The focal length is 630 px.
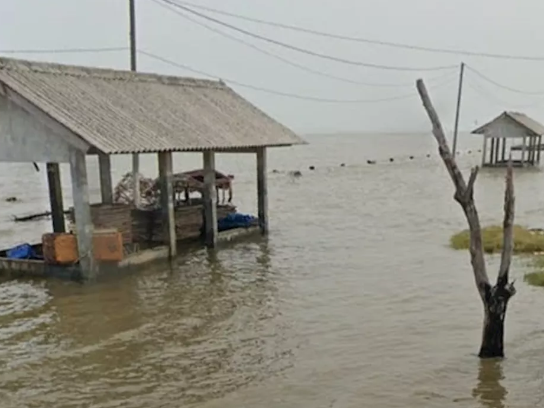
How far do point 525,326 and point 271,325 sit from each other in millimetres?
4472

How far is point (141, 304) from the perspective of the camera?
1262 cm

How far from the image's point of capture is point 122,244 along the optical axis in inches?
576

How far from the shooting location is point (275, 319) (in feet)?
38.5

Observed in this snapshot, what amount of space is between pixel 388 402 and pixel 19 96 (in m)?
9.22

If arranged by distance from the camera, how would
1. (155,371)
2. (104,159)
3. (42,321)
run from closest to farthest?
(155,371), (42,321), (104,159)

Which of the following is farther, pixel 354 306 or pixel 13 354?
pixel 354 306

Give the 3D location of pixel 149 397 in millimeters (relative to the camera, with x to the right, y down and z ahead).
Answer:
(-1592, 2519, 8400)

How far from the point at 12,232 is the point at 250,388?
1867 centimetres

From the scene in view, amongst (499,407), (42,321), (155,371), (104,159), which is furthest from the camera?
(104,159)

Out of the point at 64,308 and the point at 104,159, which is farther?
the point at 104,159

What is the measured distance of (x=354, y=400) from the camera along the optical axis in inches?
323

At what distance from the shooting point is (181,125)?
15997 millimetres

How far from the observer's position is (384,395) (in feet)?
27.3

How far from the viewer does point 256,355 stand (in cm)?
986

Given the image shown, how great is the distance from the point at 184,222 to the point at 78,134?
20.9ft

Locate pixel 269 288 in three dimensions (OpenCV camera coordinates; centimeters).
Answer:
(-5, 186, 1394)

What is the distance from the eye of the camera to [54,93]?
13652 mm

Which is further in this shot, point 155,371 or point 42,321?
point 42,321

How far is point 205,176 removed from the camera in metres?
17.5

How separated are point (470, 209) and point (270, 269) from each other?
790cm

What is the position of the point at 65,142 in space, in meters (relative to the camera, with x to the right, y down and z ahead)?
(-4.16, -1.25, 12.91)

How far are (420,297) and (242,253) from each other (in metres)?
5.97
